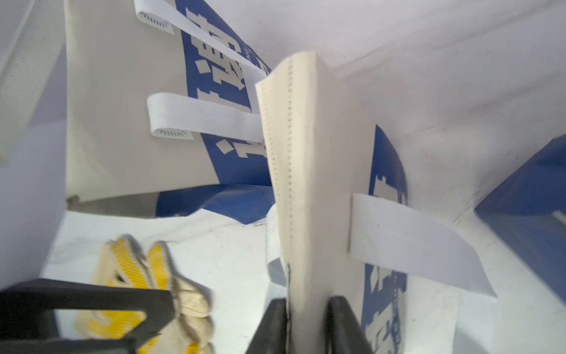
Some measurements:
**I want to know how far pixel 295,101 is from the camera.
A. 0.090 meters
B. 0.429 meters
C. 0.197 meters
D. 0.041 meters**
A

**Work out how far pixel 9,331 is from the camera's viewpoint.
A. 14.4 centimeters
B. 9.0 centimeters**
A

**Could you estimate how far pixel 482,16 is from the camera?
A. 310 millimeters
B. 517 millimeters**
A

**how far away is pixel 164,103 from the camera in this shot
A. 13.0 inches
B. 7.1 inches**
B

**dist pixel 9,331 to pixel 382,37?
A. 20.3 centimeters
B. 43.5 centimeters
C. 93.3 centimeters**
B

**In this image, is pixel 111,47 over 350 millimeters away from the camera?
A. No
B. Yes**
A

